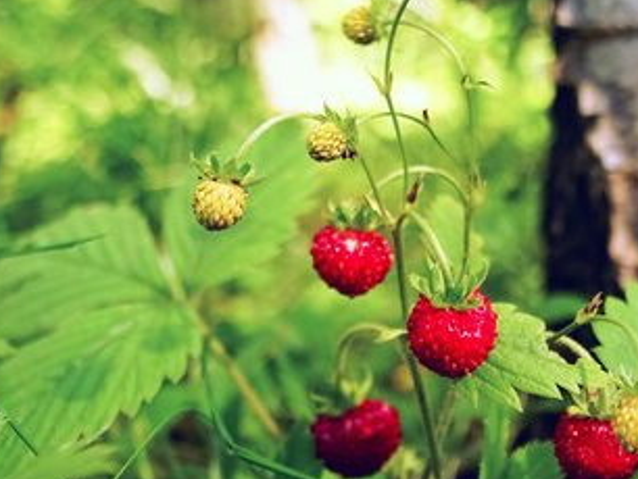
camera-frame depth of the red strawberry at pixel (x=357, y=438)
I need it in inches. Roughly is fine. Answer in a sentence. The camera is separated from the red strawberry at pixel (x=357, y=438) by 7 inches.
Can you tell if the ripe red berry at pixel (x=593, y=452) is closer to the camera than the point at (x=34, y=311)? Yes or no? yes
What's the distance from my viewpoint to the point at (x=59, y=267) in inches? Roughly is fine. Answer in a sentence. Seen from the camera, the point at (x=59, y=267) lies at a depth of 9 inches.
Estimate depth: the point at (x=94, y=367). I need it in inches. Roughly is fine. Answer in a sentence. The scene depth at the point at (x=94, y=367) is 8 inches.
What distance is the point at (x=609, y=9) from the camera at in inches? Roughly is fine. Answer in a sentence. The point at (x=609, y=9) sits 9 inches from the camera.
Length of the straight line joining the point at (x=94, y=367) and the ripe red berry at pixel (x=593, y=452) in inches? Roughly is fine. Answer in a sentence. The real-world distance between the point at (x=94, y=367) and the ripe red berry at pixel (x=593, y=452) is approximately 4 inches.
